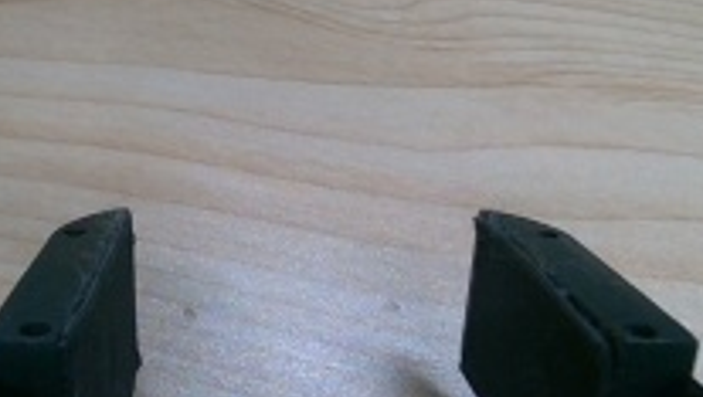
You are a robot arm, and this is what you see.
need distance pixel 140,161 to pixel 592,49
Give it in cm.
10.2
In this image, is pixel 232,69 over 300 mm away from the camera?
nope
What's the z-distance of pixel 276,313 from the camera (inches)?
4.8
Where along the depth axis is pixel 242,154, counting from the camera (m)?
0.139
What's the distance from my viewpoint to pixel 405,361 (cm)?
12.1
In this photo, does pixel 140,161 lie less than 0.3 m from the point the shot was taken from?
yep
